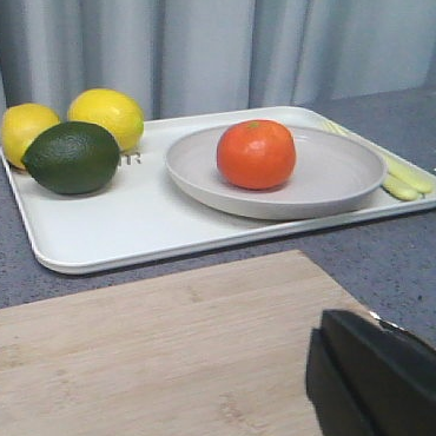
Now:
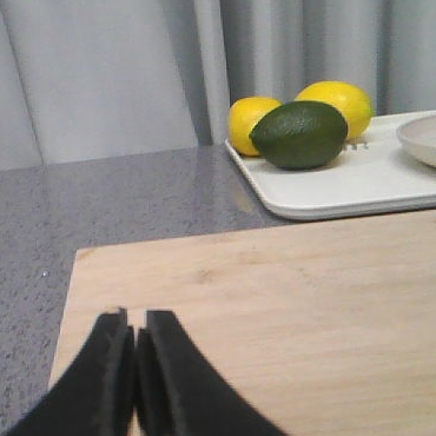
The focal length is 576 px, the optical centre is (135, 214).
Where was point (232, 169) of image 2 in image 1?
[6, 189]
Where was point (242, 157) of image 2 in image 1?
[17, 173]
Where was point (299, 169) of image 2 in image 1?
[74, 194]
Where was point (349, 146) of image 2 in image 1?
[124, 159]
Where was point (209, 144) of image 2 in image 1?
out of view
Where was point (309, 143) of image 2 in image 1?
[82, 174]
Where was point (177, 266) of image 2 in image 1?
out of view
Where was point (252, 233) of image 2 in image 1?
[16, 312]
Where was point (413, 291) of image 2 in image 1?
[162, 401]
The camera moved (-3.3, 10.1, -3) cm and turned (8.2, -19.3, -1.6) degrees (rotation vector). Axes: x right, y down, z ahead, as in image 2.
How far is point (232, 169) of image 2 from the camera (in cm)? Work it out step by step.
In image 1: (6, 189)
Lens distortion: small
Without the rotation = (6, 189) rotated by (-8.2, 19.3, 1.6) degrees = (202, 271)
Disparity in y = 271 - 169 = 102 px
Pixels from centre = 271 - 214 = 57 px
Depth = (focal length · move down - pixels from centre · move ahead) / disparity = (576 · 10.1 - 57 · (-3)) / 102 = (5817.6 - (-171)) / 102 = 5988.6 / 102 = 58.7 cm
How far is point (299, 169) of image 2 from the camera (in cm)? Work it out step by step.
In image 1: (74, 194)
Lens distortion: small
Without the rotation = (74, 194) rotated by (-8.2, 19.3, 1.6) degrees = (271, 279)
Disparity in y = 279 - 169 = 110 px
Pixels from centre = 279 - 214 = 65 px
Depth = (focal length · move down - pixels from centre · move ahead) / disparity = (576 · 10.1 - 65 · (-3)) / 110 = (5817.6 - (-195)) / 110 = 6012.6 / 110 = 54.7 cm
